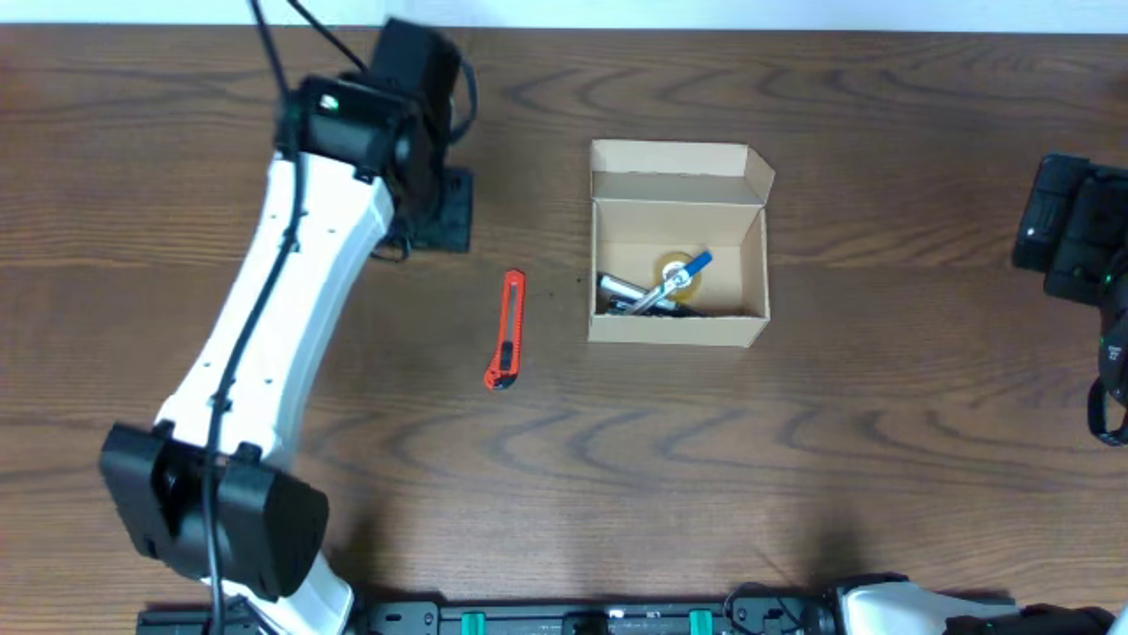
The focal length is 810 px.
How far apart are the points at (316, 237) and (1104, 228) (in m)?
0.418
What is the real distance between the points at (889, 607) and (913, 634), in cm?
4.4
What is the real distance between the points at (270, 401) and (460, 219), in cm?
27.6
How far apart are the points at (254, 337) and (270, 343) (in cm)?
0.9
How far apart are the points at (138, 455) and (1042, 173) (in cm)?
49.5
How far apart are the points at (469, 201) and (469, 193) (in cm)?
0.7
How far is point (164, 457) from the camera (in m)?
0.452
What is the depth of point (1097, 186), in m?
0.402
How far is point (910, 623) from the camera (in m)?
0.575
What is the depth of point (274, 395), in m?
0.428
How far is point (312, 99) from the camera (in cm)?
48.5
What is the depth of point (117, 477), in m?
0.409
